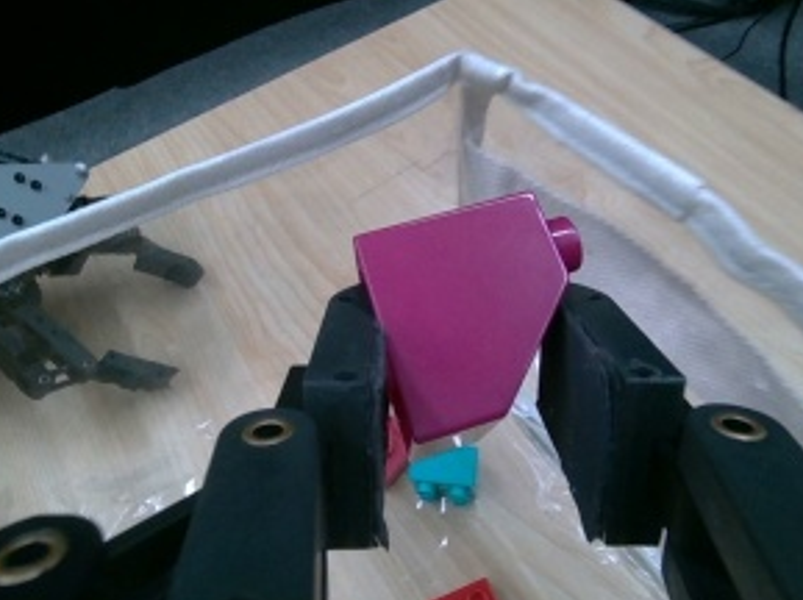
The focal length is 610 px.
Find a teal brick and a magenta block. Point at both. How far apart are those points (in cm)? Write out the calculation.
Teal brick: at (445, 479), depth: about 28.2 cm
Magenta block: at (459, 318), depth: about 9.3 cm
Gap in the image plane: about 8.6 cm
Depth gap = 28.2 - 9.3 = 18.9 cm
Straight-line distance = sqrt(gap in the image plane^2 + depth gap^2) = sqrt(8.6^2 + 18.9^2) = 20.8 cm
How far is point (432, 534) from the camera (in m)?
0.300
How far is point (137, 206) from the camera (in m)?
0.155
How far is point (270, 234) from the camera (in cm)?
41.3
